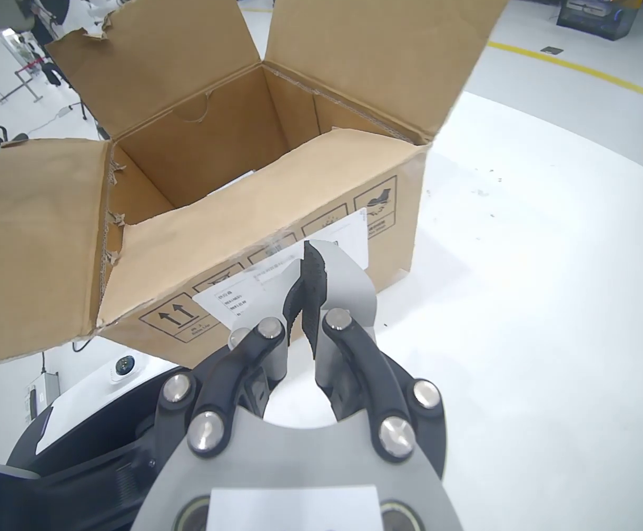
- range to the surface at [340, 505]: 4.8 cm
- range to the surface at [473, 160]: 36.0 cm
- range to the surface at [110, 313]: 14.5 cm
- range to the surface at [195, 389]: 6.6 cm
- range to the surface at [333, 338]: 8.0 cm
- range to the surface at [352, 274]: 10.0 cm
